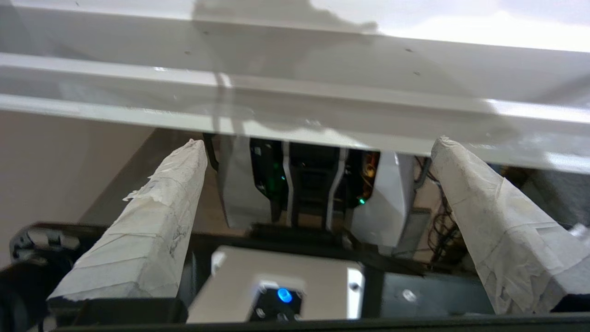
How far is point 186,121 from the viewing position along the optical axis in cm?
26.8

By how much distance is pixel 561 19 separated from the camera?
0.333 meters

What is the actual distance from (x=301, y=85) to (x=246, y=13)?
17.5 centimetres

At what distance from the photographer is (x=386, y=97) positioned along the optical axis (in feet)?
0.886

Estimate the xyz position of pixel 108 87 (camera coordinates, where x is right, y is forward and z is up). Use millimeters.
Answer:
(-186, 294, 80)

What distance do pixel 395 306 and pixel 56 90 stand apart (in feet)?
1.590

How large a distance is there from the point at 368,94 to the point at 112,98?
0.798ft

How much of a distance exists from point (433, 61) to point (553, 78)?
13.2 cm

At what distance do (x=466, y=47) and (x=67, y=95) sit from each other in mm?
446

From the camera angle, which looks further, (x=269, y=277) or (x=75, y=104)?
(x=269, y=277)

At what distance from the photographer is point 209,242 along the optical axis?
429 millimetres

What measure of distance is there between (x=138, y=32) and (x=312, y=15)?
0.235 m

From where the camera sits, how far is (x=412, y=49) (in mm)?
363

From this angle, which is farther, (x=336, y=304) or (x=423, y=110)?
(x=336, y=304)

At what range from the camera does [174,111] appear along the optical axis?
27.0 cm

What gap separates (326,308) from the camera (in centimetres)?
36.4

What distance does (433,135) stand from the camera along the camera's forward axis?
9.93 inches

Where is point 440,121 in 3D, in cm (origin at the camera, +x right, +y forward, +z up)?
(12.7, 26.0, 4.0)

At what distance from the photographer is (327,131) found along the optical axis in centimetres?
25.5

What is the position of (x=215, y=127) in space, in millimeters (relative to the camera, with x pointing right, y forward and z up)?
(-72, 266, 36)
